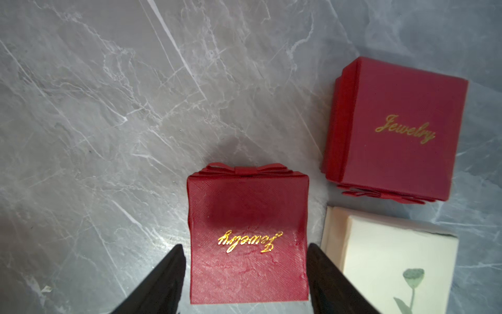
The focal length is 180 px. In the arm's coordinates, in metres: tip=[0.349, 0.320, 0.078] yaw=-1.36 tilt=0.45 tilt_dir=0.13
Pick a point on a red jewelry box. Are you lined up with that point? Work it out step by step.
Red jewelry box: pixel (248, 244)
Going straight down, the gripper lands at: (245, 230)
Gap right in the image ≈ 0.003 m
Gap up in the image ≈ -0.010 m
Image right, in the arm's axes = (cos(yaw), sin(yaw)) = (cos(-1.36), sin(-1.36)) = (0.209, -0.978)
Image up, in the arm's axes = (-sin(yaw), cos(yaw)) = (0.978, 0.209)
Move = gap right × image right + gap up × image up = 0.003 × (0.209, -0.978) + (-0.010) × (0.978, 0.209) = (-0.009, -0.005) m
Goal = tip + move = (0.349, 0.320) + (-0.009, -0.005) = (0.340, 0.315) m
Length of the move = √((-0.009)² + (-0.005)²) = 0.010 m
Lined up (within 0.02 m)? 0.010 < 0.02, so yes
